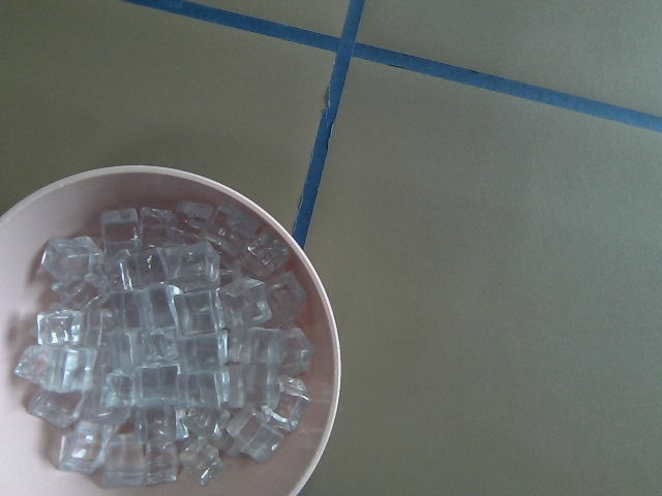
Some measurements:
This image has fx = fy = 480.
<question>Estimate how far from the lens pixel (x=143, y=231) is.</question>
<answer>approx. 282 mm</answer>
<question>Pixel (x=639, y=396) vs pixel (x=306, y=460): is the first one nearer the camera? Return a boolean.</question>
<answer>false</answer>
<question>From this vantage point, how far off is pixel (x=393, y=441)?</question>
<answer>approx. 334 mm</answer>
